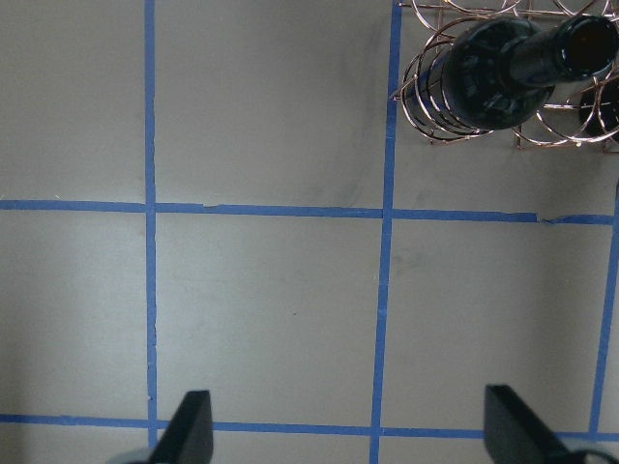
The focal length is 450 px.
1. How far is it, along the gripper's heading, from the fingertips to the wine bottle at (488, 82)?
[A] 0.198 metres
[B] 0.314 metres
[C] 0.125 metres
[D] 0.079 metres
[C] 0.125 metres
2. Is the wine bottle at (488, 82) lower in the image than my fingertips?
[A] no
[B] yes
[A] no
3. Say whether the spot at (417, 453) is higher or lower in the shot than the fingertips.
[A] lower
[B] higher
[A] lower
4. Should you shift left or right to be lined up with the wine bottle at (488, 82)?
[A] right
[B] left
[A] right
